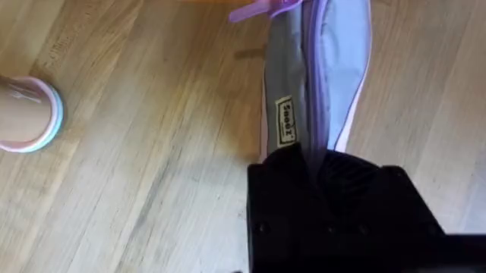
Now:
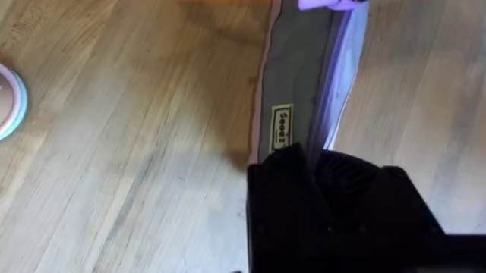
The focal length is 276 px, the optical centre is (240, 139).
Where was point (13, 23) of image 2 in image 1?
[52, 45]
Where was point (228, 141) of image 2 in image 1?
[241, 142]
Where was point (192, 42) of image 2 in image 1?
[204, 48]
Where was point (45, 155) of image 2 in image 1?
[78, 159]
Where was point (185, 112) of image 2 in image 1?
[199, 116]
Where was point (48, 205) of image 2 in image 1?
[81, 204]
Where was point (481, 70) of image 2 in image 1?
out of view
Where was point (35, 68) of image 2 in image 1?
[69, 83]
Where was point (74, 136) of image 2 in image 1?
[101, 141]
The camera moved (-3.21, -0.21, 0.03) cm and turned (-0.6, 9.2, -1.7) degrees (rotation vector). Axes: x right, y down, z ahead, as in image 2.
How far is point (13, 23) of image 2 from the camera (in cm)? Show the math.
Same point in image 1: (52, 45)
Lens distortion: small
With the camera's turn undone = (52, 45) rotated by (0.6, -9.2, 1.7) degrees = (-19, 21)
Disparity in x = -19 − 13 = -32 px
Pixels from centre = -19 − 240 = -259 px
Depth = (focal length × move right − pixels from centre × move ahead) ÷ disparity = (276 × (-3.21) − (-259) × 0.03) ÷ (-32) = (-885.96 − (-7.77)) ÷ (-32) = -878.19 ÷ (-32) = 27.4 cm
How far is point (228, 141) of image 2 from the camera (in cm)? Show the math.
Same point in image 1: (241, 142)
Lens distortion: small
With the camera's turn undone = (241, 142) rotated by (0.6, -9.2, 1.7) degrees = (196, 138)
Disparity in x = 196 − 228 = -32 px
Pixels from centre = 196 − 240 = -44 px
Depth = (focal length × move right − pixels from centre × move ahead) ÷ disparity = (276 × (-3.21) − (-44) × 0.03) ÷ (-32) = (-885.96 − (-1.32)) ÷ (-32) = -884.64 ÷ (-32) = 27.6 cm
